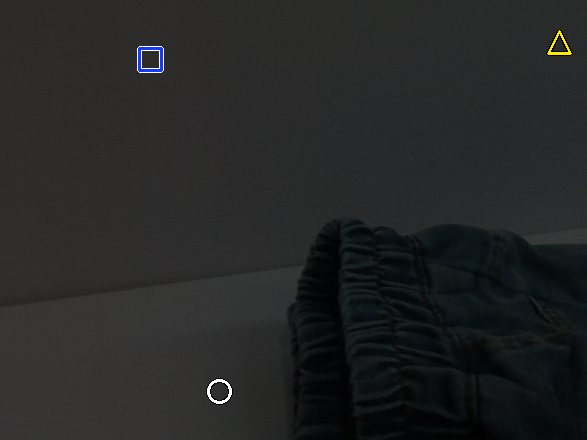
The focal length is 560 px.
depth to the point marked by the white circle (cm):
29
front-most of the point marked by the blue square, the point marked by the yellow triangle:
point marked by the blue square
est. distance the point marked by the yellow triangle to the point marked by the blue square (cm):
24
